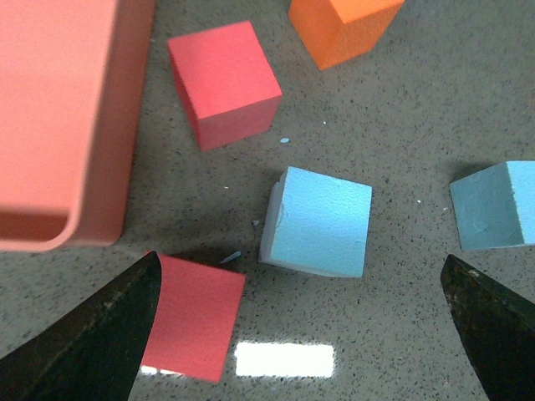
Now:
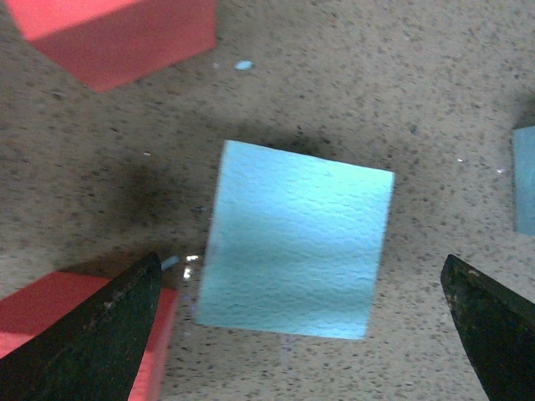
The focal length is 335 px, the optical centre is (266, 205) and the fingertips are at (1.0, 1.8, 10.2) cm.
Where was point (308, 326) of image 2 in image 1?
[330, 266]
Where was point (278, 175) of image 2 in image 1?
[313, 184]
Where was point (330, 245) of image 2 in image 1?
[340, 222]
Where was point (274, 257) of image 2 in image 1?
[311, 226]
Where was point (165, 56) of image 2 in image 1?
[244, 133]
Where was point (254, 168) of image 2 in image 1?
[301, 180]
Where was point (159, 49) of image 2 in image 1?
[243, 129]
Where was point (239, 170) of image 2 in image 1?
[294, 180]
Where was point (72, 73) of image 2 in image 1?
[196, 139]
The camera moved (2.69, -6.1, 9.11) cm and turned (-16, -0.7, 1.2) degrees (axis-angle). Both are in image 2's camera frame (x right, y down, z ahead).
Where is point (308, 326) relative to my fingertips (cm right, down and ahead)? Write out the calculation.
Same point in image 1: (330, 266)
Lens distortion: small
Without the rotation = (330, 266) rotated by (16, 0.7, -1.2) degrees = (334, 170)
Disparity in y = 170 - 326 = -156 px
Pixels from centre = 170 - 205 = -35 px
Depth = (focal length * move down - pixels from centre * move ahead) / disparity = (335 * (-6.1) - (-35) * 9.11) / (-156) = (-2043.5 - (-318.85)) / (-156) = -1724.65 / (-156) = 11.1 cm
Right of the camera = (x - centre x) * depth / focal length = (308 - 266) * 11.1 / 335 = 1.4 cm
Down from the camera = (y - centre y) * depth / focal length = (326 - 205) * 11.1 / 335 = 4.0 cm
From the fingertips = (right, down, depth) - fingertips = (1.4, 4.0, 11.1) - (1.0, 1.8, 10.2) = (0.4, 2.2, 0.9) cm
Between the fingers? no
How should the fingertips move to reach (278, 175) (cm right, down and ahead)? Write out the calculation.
Same point in image 1: (313, 184)
Lens distortion: small
Without the rotation = (313, 184) rotated by (16, 0.7, -1.2) degrees = (319, 85)
Disparity in y = 85 - 175 = -90 px
Pixels from centre = 85 - 205 = -120 px
Depth = (focal length * move down - pixels from centre * move ahead) / disparity = (335 * (-6.1) - (-120) * 9.11) / (-90) = (-2043.5 - (-1093.2)) / (-90) = -950.3 / (-90) = 10.6 cm
Right of the camera = (x - centre x) * depth / focal length = (278 - 266) * 10.6 / 335 = 0.4 cm
Down from the camera = (y - centre y) * depth / focal length = (175 - 205) * 10.6 / 335 = -0.9 cm
From the fingertips = (right, down, depth) - fingertips = (0.4, -0.9, 10.6) - (1.0, 1.8, 10.2) = (-0.6, -2.7, 0.4) cm
Between the fingers? no
